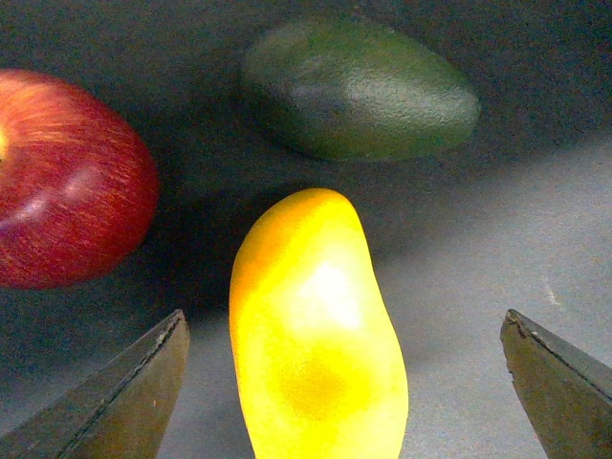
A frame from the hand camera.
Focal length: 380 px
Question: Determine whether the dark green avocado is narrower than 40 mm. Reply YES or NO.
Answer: NO.

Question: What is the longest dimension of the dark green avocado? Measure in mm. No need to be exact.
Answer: Around 93 mm.

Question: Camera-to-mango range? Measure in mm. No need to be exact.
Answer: Around 122 mm.

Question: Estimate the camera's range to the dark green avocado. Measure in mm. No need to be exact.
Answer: Around 136 mm.

